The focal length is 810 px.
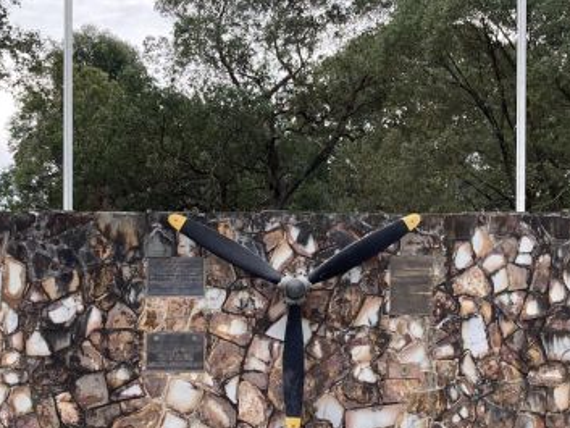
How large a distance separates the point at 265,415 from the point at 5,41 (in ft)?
54.4

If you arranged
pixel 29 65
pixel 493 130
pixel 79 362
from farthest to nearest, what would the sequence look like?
1. pixel 29 65
2. pixel 493 130
3. pixel 79 362

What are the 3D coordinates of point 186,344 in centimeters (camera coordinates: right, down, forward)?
(-87, 116, 705)

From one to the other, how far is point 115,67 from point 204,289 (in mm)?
27954

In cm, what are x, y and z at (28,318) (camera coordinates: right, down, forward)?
(-222, 92, 698)

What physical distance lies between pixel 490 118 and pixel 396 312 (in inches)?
472

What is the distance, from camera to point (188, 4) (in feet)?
78.0

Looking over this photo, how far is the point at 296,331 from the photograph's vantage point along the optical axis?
684cm

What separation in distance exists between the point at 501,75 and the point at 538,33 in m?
2.38

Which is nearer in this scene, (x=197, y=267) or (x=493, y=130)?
(x=197, y=267)

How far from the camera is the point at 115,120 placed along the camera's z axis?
904 inches

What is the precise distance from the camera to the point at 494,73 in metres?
17.8

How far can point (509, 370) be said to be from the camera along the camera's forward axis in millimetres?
7013

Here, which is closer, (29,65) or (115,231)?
(115,231)

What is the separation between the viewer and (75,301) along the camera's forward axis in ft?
23.0

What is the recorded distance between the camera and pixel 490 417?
22.8ft

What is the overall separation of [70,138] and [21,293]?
2.41 metres

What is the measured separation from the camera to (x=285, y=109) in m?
24.2

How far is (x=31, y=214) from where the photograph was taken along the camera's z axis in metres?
7.18

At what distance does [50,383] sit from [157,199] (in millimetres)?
17314

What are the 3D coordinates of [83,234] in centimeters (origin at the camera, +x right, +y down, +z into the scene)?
(-177, 19, 710)

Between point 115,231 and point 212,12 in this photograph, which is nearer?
point 115,231

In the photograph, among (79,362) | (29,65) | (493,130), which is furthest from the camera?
(29,65)
